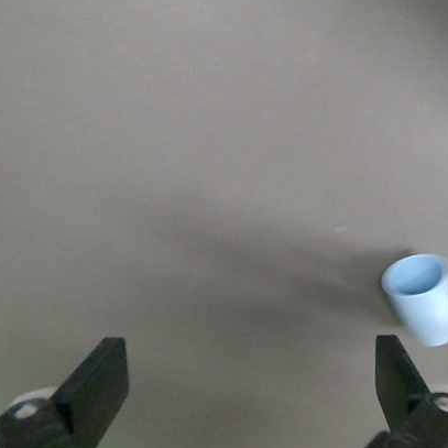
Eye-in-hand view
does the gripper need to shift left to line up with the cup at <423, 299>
Nope.
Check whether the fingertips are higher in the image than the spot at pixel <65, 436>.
Yep.
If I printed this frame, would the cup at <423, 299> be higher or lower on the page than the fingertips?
Higher.
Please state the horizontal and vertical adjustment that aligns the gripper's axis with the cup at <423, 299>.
Right by 18.3 cm, down by 8.5 cm.
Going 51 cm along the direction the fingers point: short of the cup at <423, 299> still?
Nope.
